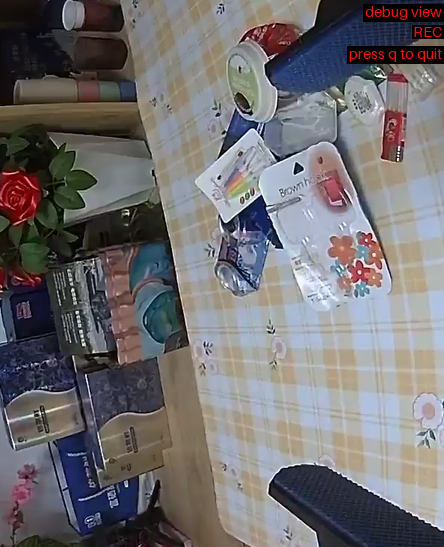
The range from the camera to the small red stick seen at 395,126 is 40.2 centimetres.
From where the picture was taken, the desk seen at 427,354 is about 42.1 centimetres away.
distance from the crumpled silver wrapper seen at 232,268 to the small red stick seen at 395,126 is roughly 30.2 centimetres
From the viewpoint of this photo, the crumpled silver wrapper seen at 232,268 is 62.7 centimetres away.
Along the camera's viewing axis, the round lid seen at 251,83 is 43.7 centimetres out.
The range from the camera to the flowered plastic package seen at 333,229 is 46.2 centimetres.
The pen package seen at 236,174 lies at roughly 55.4 centimetres from the camera.
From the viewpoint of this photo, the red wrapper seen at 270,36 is 46.8 centimetres away.
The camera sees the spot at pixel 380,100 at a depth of 40.8 centimetres.
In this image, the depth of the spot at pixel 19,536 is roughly 89.0 centimetres.
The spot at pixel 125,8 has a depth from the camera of 76.5 centimetres.
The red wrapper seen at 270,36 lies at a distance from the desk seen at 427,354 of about 37.3 centimetres.
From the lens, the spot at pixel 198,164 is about 67.7 centimetres away.
